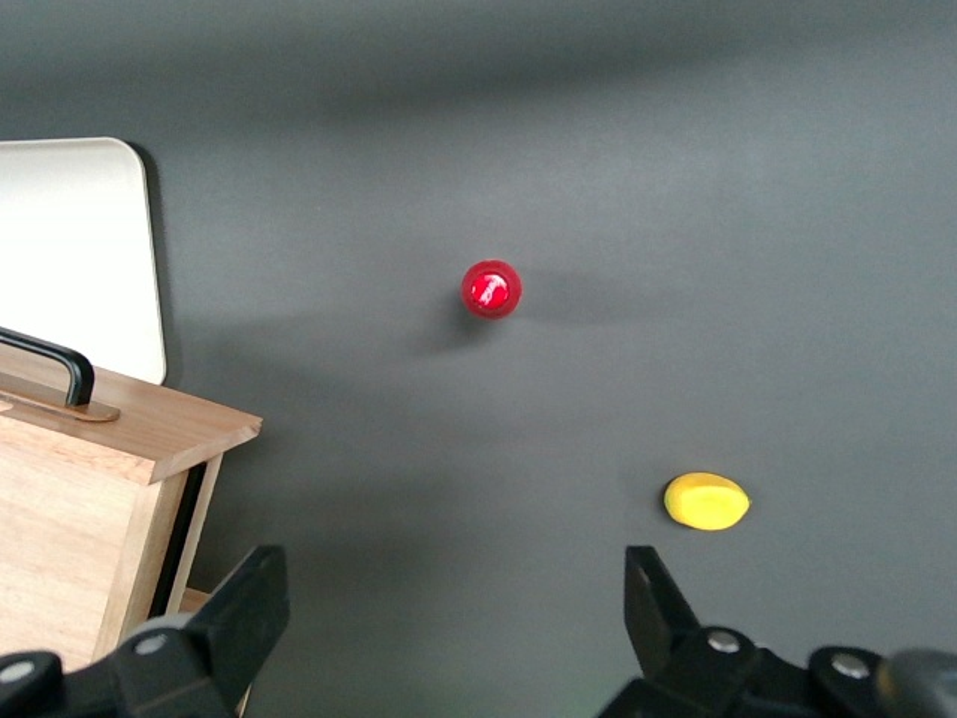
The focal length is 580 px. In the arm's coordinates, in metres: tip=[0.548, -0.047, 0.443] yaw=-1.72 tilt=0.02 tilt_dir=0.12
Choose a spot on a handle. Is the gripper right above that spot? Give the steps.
Handle: pixel (78, 365)
Where the gripper would land: (481, 363)
Gap right in the image ≈ -0.237 m
Gap up in the image ≈ 0.035 m
Image right, in the arm's axes = (cos(yaw), sin(yaw)) = (cos(-1.72), sin(-1.72)) = (-0.149, -0.989)
Image up, in the arm's axes = (-sin(yaw), cos(yaw)) = (0.989, -0.149)
Move = gap right × image right + gap up × image up = -0.237 × (-0.149, -0.989) + 0.035 × (0.989, -0.149) = (0.070, 0.229) m
Target = tip + move = (0.548, -0.047) + (0.070, 0.229) = (0.618, 0.182) m
Length of the move = √(0.070² + 0.229²) = 0.239 m
Lined up (within 0.02 m)? 0.239 ≥ 0.02, so no
